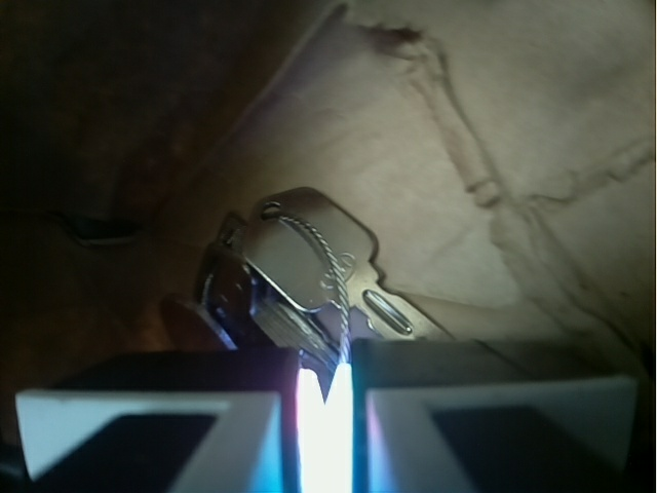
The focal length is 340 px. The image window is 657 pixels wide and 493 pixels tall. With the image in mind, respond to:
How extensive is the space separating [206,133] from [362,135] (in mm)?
46

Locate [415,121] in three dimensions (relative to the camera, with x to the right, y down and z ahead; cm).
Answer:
(2.2, -2.8, 7.2)

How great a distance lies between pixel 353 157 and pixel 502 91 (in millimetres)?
33

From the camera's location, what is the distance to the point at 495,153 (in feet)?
0.213

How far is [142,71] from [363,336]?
83mm

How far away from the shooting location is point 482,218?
0.215ft

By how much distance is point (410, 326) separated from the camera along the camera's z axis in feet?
0.233

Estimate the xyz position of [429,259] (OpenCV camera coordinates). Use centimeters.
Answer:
(2.4, 0.2, 7.0)

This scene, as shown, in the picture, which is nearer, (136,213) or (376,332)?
(376,332)

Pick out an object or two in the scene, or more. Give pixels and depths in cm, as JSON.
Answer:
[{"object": "silver keys", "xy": [308, 278], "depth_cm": 8.2}]

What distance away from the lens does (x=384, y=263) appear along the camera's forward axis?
0.074 meters

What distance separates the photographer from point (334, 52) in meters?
0.081

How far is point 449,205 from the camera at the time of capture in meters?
0.068

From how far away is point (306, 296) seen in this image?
8.2 centimetres

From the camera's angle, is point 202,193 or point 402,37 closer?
point 402,37

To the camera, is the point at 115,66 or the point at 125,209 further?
the point at 125,209

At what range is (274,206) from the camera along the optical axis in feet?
0.287

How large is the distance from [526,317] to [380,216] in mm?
35
